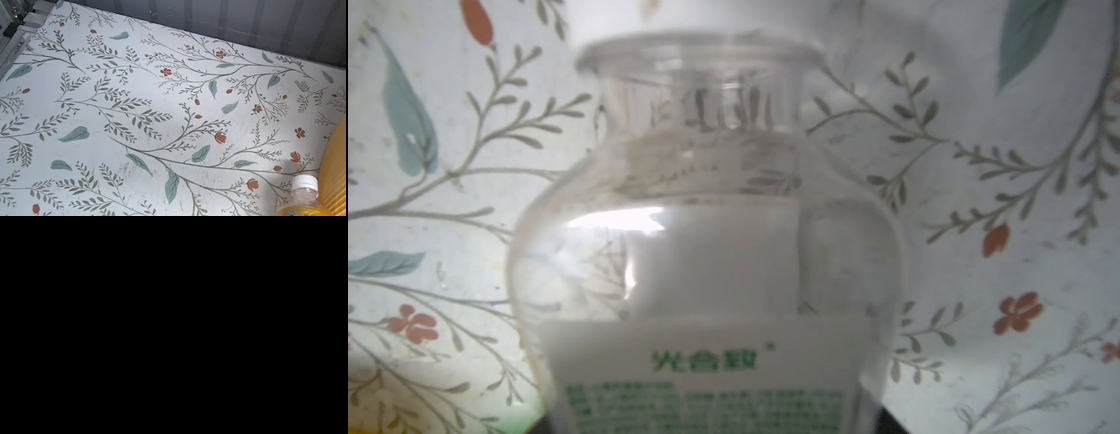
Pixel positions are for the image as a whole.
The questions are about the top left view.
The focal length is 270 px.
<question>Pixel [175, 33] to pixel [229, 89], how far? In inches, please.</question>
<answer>approx 5.2 in</answer>
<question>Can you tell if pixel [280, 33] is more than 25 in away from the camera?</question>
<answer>no</answer>
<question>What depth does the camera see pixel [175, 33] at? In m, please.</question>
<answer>Estimated at 0.469 m.</answer>
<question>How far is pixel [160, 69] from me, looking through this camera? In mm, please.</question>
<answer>Depth: 425 mm.</answer>
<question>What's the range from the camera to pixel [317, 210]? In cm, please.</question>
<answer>23.0 cm from the camera.</answer>
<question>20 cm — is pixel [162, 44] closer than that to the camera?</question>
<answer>no</answer>
